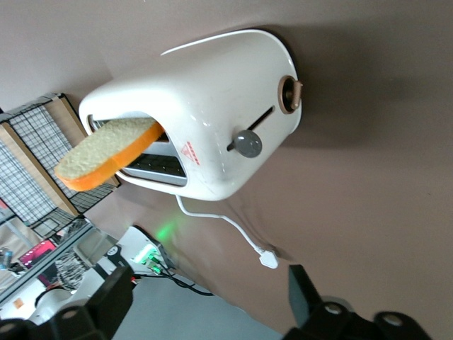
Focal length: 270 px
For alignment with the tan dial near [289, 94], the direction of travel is right.
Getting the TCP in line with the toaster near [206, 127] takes 0.009 metres to the left and 0.079 metres up.
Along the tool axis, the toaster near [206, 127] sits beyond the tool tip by 0.069 metres.
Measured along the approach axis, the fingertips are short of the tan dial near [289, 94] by 0.144 metres.
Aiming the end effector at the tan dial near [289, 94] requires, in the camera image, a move up.
